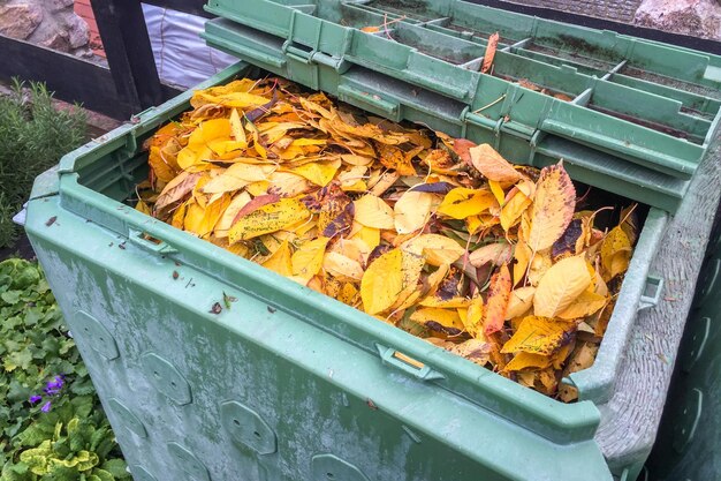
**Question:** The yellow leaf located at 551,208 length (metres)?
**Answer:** 0.099 meters

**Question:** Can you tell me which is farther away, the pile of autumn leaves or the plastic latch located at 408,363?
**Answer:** The pile of autumn leaves

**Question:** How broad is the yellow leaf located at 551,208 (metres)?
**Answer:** 0.046 meters

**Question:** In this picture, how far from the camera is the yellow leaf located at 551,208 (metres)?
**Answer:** 0.993 meters

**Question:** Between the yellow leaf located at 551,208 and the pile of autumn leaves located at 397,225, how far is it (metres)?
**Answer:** 0.185 meters

